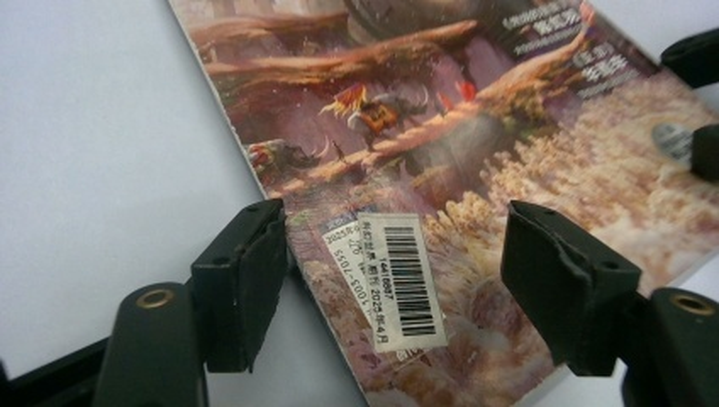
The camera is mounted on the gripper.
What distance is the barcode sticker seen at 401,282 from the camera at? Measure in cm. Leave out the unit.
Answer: 9.2
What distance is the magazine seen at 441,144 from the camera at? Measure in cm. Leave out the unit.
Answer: 12.5
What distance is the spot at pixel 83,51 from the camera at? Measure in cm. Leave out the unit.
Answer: 13.8
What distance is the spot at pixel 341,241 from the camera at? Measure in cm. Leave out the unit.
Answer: 9.5
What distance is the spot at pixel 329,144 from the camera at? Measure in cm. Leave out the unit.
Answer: 11.3
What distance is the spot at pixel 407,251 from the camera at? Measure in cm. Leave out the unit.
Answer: 9.6
